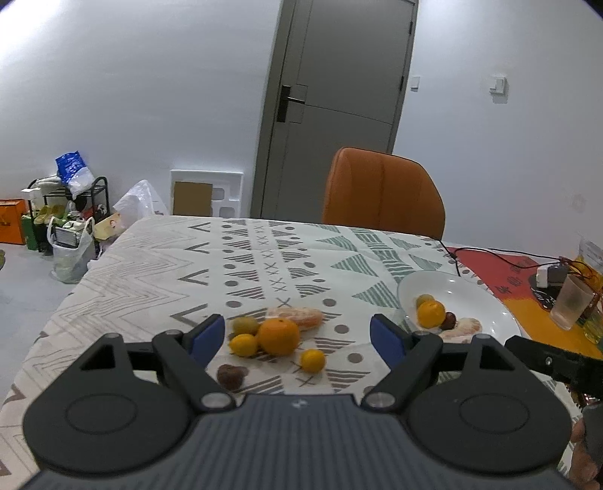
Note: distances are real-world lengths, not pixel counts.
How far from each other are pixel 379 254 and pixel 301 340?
0.28 m

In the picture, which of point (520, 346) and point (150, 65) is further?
point (150, 65)

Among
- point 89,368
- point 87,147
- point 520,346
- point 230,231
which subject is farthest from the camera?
point 87,147

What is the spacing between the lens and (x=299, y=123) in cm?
156.4

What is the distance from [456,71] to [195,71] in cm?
143.6

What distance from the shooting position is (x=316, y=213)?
1.85 m

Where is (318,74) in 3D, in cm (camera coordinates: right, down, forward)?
(11.3, -105.7, 143.0)

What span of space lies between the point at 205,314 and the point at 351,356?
0.549 feet

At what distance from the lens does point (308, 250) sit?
480 millimetres

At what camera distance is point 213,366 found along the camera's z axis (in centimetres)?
24.5

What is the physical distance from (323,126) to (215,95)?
679 millimetres

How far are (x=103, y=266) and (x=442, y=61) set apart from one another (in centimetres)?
172.7

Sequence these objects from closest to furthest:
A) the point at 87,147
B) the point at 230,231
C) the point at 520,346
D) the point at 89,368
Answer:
the point at 89,368 → the point at 520,346 → the point at 230,231 → the point at 87,147

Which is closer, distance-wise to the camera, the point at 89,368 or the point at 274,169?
the point at 89,368

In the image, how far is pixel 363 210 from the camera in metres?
0.84

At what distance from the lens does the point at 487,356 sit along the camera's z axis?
0.255 feet

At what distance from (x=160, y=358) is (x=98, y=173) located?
75.87 inches

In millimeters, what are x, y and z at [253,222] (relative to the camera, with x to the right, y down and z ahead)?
(-91, -58, 551)

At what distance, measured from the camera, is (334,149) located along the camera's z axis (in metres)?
1.68

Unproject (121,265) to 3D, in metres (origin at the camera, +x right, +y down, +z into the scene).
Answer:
(-0.257, 0.020, 0.349)

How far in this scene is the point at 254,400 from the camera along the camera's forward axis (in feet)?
0.19

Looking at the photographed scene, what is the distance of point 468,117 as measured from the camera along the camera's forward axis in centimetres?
104.1

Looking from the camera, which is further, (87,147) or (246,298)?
(87,147)
